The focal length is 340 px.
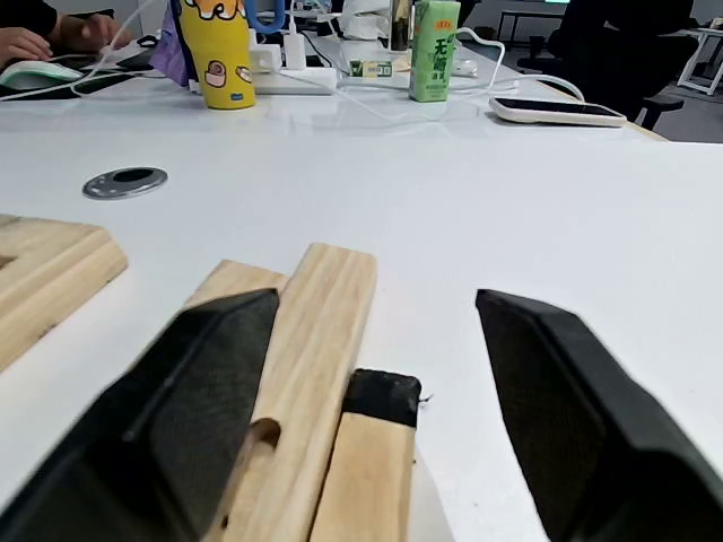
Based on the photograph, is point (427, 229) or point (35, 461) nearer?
point (35, 461)

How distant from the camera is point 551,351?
0.207 ft

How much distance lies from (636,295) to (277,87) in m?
0.572

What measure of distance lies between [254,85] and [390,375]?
0.581 m

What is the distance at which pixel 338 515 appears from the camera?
8.8cm

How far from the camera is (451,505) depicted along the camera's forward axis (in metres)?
0.106

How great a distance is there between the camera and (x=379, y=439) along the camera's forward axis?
103 millimetres

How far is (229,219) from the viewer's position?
0.789ft

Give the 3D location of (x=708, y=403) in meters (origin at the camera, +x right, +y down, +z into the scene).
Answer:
(0.136, 0.046, 0.134)

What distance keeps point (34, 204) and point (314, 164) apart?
0.714 feet

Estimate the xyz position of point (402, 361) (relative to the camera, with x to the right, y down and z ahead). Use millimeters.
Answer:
(15, 32, 147)

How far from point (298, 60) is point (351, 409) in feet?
2.087

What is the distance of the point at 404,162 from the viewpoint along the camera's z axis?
1.105 feet

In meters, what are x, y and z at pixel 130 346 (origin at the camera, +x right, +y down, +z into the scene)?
(-0.103, 0.025, 0.149)

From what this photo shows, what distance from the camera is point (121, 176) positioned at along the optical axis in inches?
11.15

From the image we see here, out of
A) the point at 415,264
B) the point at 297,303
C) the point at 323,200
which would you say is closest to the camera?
the point at 297,303

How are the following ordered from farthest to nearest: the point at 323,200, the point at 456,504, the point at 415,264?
the point at 323,200, the point at 415,264, the point at 456,504

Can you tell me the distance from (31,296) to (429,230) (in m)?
0.211

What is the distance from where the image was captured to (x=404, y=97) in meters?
0.567

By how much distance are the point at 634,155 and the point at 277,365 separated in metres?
0.430

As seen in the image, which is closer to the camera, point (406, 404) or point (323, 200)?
point (406, 404)

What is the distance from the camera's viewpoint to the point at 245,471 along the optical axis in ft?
0.304
